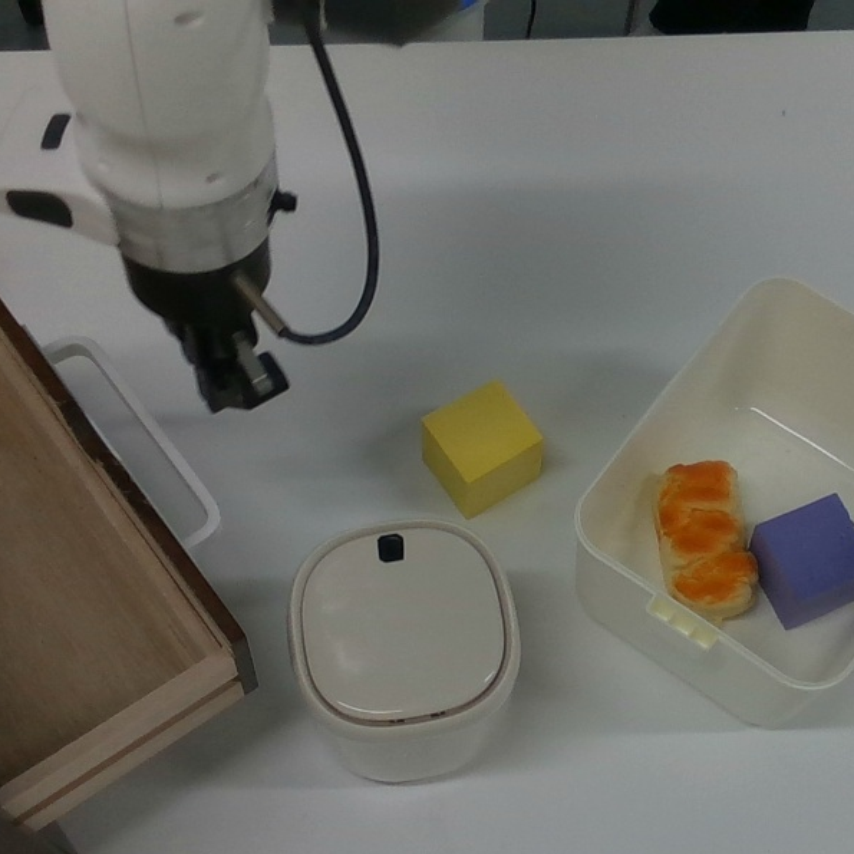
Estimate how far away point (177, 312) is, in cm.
64.0
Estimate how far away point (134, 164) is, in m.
0.54
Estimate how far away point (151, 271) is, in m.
0.61
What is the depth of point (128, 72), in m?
0.48
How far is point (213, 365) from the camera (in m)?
0.71
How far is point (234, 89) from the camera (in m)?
0.51
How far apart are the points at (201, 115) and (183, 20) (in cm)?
4.6
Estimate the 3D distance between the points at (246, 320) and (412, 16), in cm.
18.2
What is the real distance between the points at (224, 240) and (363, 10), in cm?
11.9
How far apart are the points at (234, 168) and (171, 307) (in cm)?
10.8
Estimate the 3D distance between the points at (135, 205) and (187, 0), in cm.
11.5
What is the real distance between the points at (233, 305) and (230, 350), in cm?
3.4
